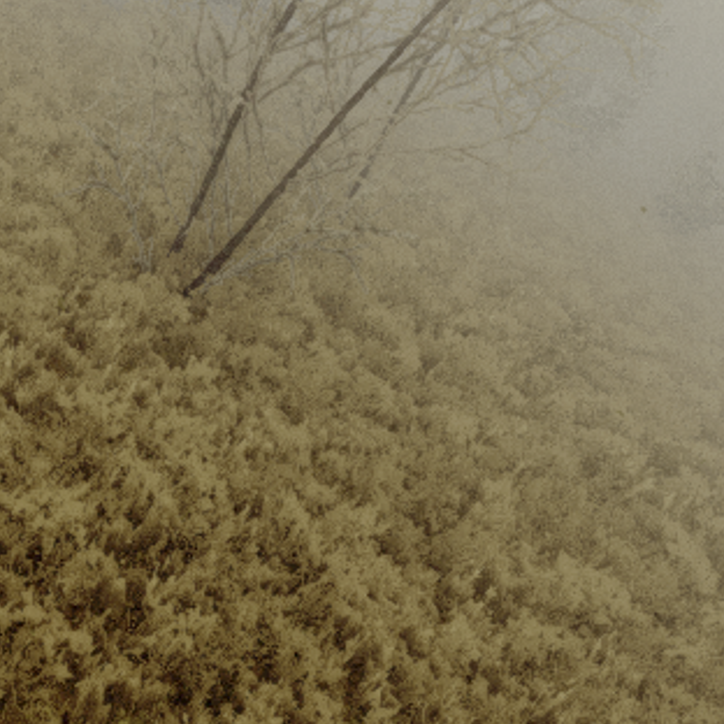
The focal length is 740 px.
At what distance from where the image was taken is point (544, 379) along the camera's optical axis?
1154 cm

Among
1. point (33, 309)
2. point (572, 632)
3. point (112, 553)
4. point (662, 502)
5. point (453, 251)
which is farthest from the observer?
point (453, 251)

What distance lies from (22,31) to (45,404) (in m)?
9.73

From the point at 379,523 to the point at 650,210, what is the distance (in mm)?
29234

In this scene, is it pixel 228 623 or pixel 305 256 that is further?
pixel 305 256

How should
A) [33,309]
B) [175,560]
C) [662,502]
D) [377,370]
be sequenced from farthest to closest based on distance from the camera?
1. [662,502]
2. [377,370]
3. [33,309]
4. [175,560]

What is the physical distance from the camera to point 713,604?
9751mm

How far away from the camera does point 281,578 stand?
21.4 feet

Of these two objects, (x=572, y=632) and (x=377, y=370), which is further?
(x=377, y=370)

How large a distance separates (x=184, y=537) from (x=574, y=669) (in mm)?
3497

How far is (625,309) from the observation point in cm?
1795

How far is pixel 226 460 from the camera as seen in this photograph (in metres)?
7.35

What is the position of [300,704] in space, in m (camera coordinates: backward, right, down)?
(-6.14, -0.51, 2.46)

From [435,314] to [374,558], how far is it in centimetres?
590

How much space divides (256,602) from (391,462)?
2.41 m

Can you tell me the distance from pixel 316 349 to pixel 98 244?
9.84ft

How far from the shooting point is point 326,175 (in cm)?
834

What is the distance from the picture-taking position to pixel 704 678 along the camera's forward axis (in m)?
8.27

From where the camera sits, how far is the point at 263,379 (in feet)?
28.9

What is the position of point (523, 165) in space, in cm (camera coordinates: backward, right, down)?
(-2764, 594, -744)

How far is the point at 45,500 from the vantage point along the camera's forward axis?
17.6 ft

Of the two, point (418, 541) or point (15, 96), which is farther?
point (15, 96)

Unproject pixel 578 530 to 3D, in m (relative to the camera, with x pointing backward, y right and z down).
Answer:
(-8.87, 2.27, 1.69)
